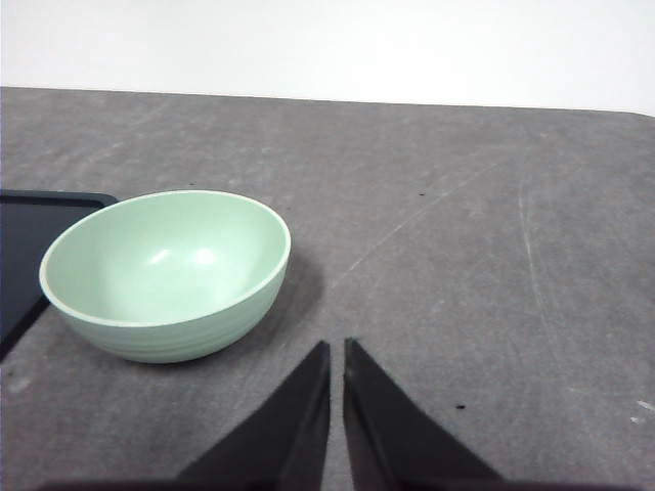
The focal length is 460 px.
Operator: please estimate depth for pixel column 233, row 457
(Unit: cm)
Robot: 7.2 cm.
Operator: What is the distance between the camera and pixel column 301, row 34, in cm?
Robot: 64.0 cm.
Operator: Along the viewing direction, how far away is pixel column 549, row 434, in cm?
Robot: 23.7 cm.
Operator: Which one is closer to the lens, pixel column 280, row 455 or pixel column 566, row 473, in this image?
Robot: Pixel column 280, row 455.
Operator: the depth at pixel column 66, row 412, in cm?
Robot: 23.9 cm.
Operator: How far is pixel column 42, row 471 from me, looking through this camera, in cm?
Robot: 21.2 cm.
